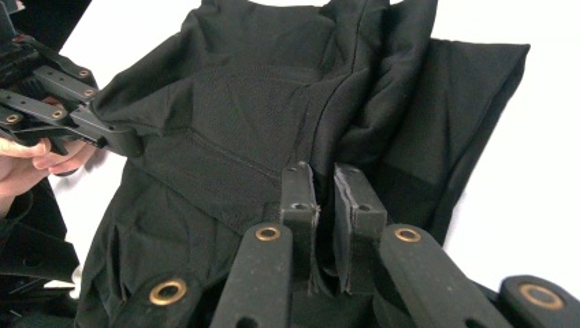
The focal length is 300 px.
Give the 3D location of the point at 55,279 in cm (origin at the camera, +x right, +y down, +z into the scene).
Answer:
(-37.1, 18.3, 46.7)

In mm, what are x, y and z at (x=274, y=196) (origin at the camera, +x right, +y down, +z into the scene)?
(-7, 16, 144)

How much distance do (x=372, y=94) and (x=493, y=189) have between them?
0.055 m

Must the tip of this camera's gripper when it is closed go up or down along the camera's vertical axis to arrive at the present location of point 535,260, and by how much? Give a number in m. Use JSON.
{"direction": "down", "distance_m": 0.020}

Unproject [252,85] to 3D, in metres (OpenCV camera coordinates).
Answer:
(-0.020, -0.042, 0.160)

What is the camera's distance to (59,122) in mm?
178

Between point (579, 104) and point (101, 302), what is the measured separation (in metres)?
0.262

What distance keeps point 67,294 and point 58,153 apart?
0.266 meters

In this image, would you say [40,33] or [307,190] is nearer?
[307,190]

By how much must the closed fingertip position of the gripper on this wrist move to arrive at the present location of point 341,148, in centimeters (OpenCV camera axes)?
(1.1, -1.3, 0.1)

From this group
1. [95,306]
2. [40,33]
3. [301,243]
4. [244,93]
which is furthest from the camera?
[40,33]

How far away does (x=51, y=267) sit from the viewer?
452 millimetres

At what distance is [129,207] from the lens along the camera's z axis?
0.197 m

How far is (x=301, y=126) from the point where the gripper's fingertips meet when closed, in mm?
33

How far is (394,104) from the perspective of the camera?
11.0 centimetres

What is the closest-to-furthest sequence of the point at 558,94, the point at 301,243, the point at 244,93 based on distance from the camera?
the point at 301,243 → the point at 558,94 → the point at 244,93

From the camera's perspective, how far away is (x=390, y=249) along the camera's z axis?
0.064m

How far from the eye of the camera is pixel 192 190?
173 mm

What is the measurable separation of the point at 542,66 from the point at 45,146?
0.271 m

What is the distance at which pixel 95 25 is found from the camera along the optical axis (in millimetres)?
436

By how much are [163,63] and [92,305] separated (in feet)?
0.534

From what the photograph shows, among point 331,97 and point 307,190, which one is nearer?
point 307,190

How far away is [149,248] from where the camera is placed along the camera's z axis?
179mm

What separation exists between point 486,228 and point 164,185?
0.176m

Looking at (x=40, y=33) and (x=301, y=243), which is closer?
(x=301, y=243)

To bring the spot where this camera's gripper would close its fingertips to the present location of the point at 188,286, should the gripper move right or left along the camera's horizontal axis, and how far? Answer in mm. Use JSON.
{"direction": "left", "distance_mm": 27}

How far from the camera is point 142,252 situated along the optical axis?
0.179 m
